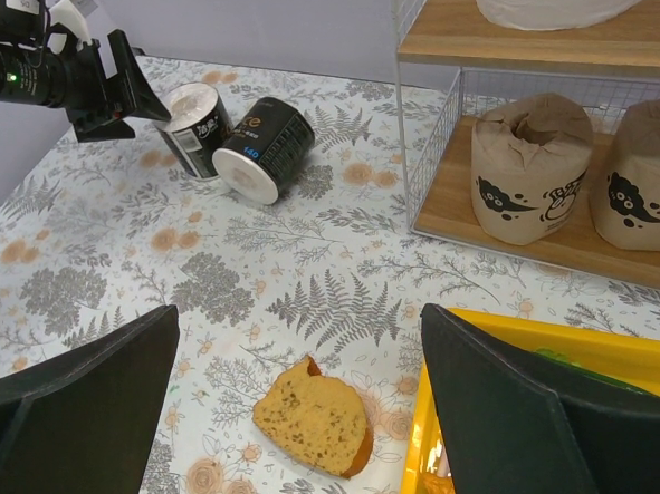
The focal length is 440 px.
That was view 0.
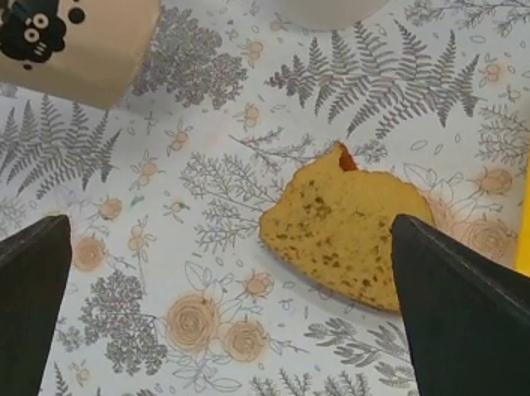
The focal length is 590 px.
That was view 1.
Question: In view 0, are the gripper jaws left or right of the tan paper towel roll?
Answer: left

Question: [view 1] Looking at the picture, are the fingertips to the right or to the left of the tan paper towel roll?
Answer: right

